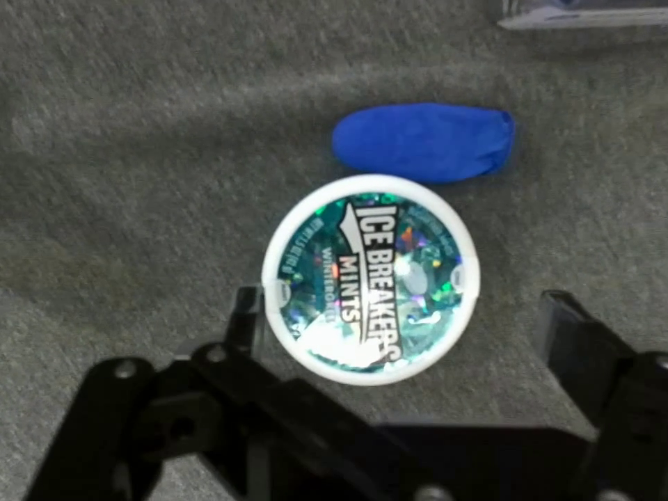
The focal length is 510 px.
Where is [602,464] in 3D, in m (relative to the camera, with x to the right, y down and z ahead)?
(0.040, 0.032, 0.078)

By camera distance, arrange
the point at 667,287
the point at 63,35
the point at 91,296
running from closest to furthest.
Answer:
the point at 63,35 → the point at 91,296 → the point at 667,287

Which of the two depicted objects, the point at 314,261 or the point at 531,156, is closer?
the point at 314,261

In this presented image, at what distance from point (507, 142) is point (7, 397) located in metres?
0.216

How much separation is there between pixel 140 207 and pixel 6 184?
0.049 meters

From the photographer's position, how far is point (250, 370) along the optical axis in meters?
0.108

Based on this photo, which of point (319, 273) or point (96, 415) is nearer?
point (96, 415)

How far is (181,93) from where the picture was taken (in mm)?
181

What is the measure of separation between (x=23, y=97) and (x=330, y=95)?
10.9cm

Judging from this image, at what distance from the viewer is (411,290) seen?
182 millimetres

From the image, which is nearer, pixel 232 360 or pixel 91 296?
pixel 232 360

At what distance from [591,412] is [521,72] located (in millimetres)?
120

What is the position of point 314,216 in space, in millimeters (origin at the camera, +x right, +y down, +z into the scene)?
(-7, -12, 173)

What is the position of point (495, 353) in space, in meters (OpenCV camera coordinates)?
(0.067, 0.043, 0.214)

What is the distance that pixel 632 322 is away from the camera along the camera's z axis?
8.53 inches

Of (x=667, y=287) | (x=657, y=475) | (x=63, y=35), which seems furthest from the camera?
(x=667, y=287)

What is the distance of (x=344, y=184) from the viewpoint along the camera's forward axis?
0.171 m

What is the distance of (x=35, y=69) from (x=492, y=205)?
174 mm

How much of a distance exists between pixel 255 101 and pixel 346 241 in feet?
0.199

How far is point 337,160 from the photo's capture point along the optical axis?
0.190 meters

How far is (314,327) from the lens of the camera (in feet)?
0.592

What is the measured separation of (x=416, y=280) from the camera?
0.593ft

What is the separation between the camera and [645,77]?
19.4 centimetres
